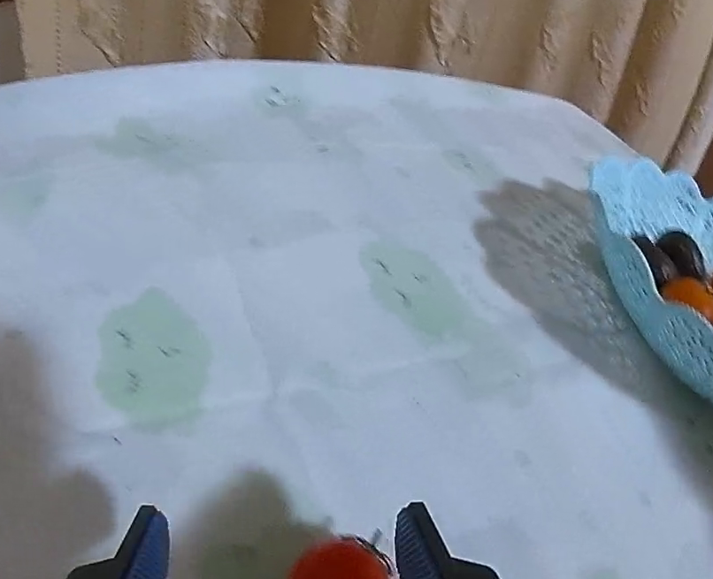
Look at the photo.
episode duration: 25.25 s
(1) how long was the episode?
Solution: The episode lasted 25.25 s.
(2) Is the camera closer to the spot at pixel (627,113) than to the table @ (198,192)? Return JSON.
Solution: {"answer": false}
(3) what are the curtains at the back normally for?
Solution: covering a window
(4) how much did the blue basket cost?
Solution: I can't tell the basket's price from the photo.
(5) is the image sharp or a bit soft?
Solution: It's a bit soft, with fine detail looking smeared.
